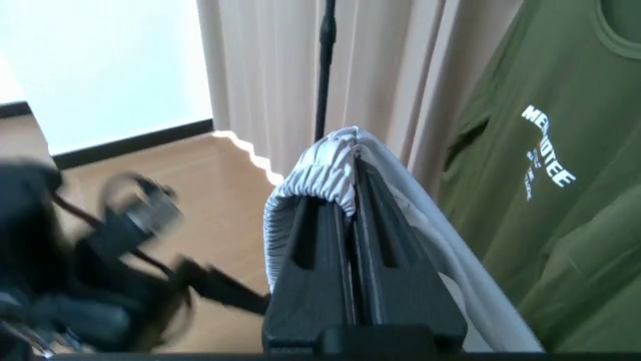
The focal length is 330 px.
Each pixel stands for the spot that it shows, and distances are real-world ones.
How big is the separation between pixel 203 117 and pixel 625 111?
74.28 inches

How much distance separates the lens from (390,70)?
2.258ft

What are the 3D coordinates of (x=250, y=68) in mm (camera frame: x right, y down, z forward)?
(-245, -405, 1147)

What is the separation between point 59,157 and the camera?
4.984 feet

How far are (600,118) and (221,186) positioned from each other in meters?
1.444

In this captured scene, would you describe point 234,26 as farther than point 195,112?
No

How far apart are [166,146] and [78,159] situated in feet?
1.360

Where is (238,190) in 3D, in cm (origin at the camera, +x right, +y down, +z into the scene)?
(-37.1, 3.8, 148.5)

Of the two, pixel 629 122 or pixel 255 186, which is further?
pixel 255 186

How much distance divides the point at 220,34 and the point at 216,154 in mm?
697

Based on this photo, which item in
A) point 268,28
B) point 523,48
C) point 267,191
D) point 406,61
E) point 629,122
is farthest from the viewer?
point 267,191

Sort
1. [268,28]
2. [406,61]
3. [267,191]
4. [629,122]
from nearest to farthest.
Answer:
[629,122] → [406,61] → [268,28] → [267,191]

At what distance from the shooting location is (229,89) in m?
1.323

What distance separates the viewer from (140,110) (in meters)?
1.647

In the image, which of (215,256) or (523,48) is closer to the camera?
(523,48)

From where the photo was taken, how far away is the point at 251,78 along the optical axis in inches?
46.18

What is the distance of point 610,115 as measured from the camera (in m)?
0.224

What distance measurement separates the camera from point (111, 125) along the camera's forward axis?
1.605m

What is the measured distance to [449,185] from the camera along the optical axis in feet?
1.667

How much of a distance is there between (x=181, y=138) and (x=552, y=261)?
188.0 centimetres

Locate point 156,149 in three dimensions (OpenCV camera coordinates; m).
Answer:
(-0.894, -0.176, 1.755)

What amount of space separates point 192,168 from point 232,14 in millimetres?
821

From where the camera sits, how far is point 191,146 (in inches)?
70.22
